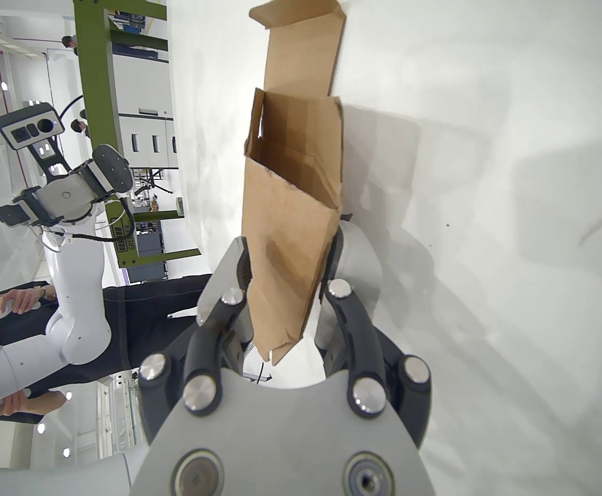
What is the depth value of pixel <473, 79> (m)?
Roughly 0.071 m from the viewpoint.
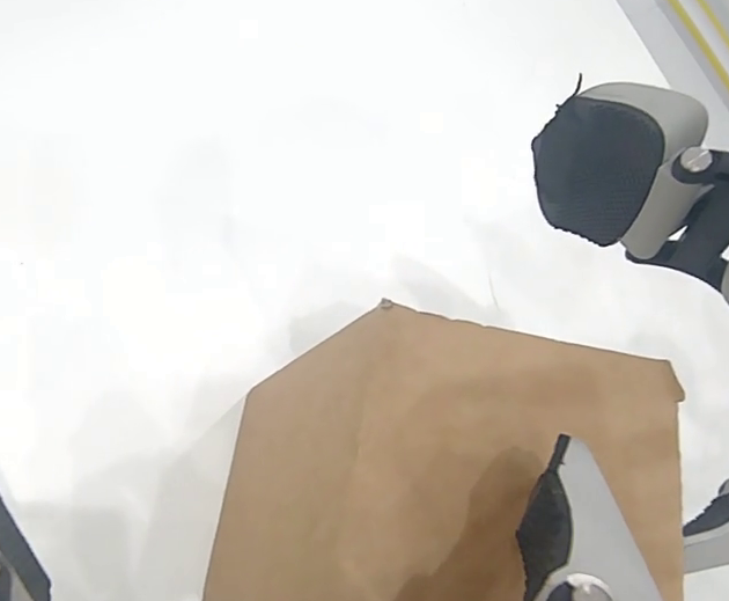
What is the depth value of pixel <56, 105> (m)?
Roughly 0.199 m from the viewpoint.
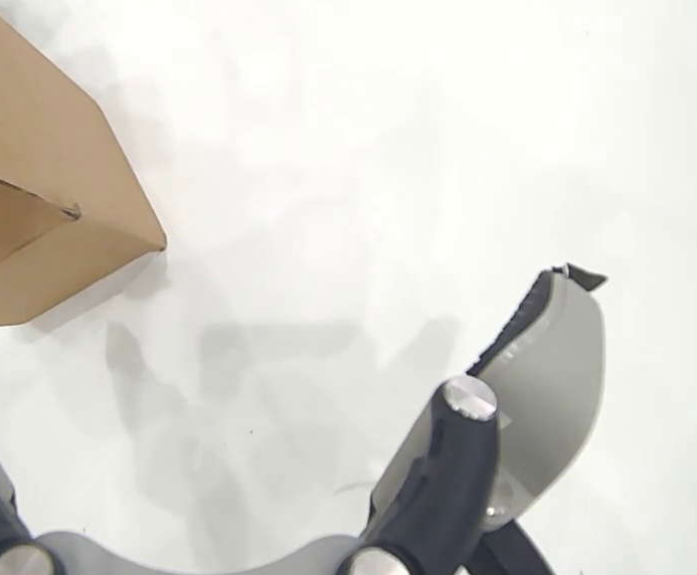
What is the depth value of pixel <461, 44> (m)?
Roughly 0.206 m from the viewpoint.
